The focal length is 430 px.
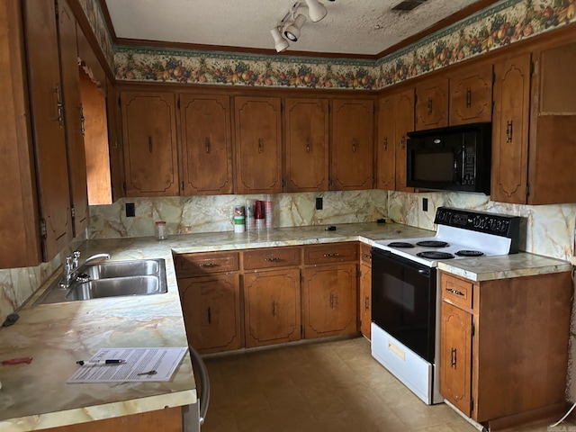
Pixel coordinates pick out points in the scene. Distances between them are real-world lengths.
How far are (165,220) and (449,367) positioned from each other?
2.50 metres

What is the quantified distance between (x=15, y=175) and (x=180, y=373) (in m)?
0.71

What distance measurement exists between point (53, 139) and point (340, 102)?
291 cm

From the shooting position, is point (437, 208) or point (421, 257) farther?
point (437, 208)

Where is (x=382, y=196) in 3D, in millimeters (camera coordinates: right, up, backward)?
(949, 195, -4305)

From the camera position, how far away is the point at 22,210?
44.3 inches

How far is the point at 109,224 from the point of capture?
359cm

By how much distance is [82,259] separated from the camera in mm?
2830

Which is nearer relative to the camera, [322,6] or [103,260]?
[322,6]

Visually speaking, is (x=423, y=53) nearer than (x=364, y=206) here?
Yes

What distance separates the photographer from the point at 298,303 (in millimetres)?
3496

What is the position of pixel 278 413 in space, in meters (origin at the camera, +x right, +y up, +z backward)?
(-0.06, -1.21, -2.61)

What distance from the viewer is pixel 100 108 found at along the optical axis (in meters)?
2.69

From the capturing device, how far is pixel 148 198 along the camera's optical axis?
3.67m

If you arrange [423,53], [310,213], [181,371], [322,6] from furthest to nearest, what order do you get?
[310,213] → [423,53] → [322,6] → [181,371]

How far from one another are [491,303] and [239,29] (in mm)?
2432

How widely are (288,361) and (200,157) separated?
1.78 m

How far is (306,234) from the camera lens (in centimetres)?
364

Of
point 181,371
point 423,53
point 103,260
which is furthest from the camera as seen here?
point 423,53

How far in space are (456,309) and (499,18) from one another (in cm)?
175

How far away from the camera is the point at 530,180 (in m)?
2.37

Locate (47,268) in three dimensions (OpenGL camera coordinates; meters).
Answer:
(-1.30, -0.28, -2.30)

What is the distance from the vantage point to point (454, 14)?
2832mm
